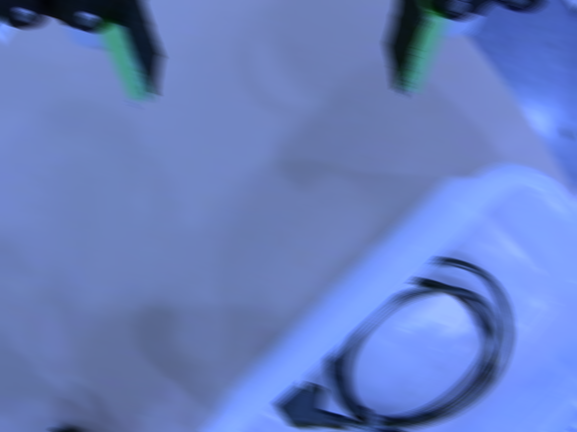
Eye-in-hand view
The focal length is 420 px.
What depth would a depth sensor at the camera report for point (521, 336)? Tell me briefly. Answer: Depth: 13.2 inches.
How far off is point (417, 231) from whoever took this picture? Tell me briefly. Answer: I'd estimate 10.3 inches.
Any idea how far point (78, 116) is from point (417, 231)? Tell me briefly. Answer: approx 11.0 inches
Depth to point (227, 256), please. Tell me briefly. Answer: Around 13.3 inches.
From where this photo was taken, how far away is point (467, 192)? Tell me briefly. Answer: Approximately 8.8 inches.
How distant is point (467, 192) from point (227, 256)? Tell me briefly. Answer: Just about 7.6 inches.
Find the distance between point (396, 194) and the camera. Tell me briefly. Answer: Estimated at 12.8 inches.
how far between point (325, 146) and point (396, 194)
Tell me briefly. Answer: It's about 2.7 inches.
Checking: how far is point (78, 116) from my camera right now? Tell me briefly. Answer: I'd estimate 12.4 inches.
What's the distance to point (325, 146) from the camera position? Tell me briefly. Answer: The depth is 12.5 inches.
